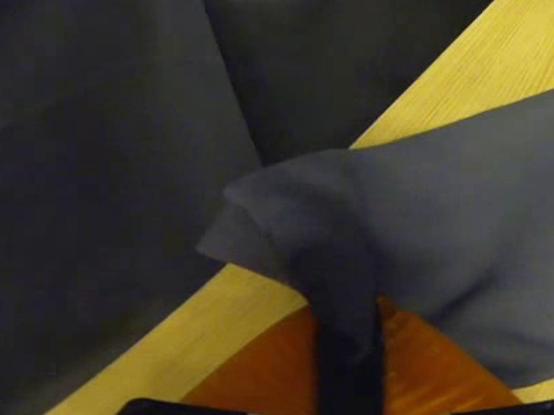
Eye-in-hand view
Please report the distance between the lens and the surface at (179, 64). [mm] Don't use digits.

four hundred sixty-six millimetres

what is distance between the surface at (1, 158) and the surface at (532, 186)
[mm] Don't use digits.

four hundred ninety-four millimetres

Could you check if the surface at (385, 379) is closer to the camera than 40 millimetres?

no

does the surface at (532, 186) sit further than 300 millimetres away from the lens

no

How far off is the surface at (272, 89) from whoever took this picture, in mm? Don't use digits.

five hundred eighteen millimetres

